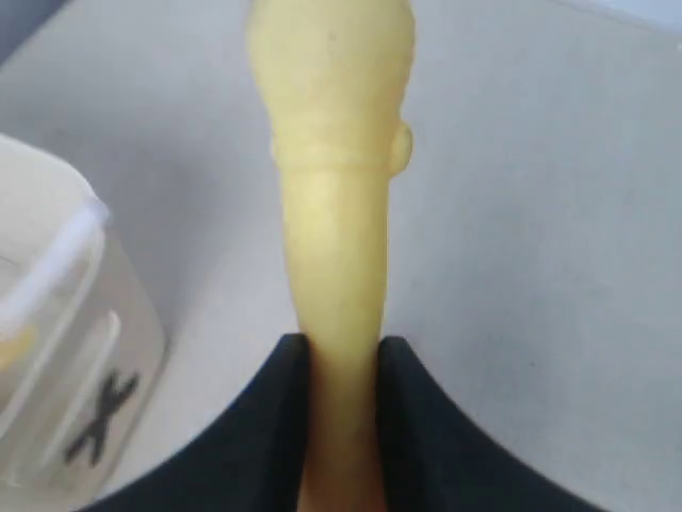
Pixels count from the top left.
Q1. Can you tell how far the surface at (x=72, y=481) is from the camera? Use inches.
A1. 11.7 in

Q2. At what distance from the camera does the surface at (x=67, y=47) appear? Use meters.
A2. 0.503 m

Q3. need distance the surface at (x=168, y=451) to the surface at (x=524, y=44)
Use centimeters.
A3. 48.8 cm

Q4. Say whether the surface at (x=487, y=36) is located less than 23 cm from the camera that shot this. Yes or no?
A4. no

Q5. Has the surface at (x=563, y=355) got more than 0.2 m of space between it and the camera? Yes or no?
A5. yes

